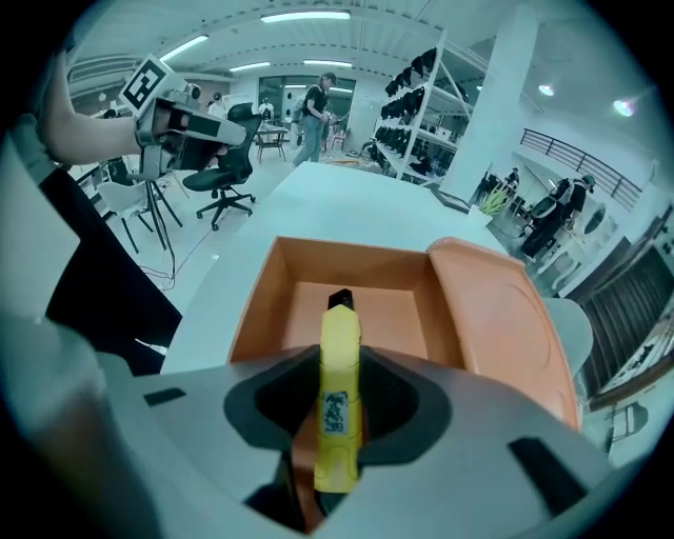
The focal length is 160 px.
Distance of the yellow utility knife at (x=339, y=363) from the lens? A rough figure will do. 10 cm
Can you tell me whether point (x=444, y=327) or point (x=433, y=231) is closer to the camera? Point (x=444, y=327)
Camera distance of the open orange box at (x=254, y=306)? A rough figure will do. 9 cm
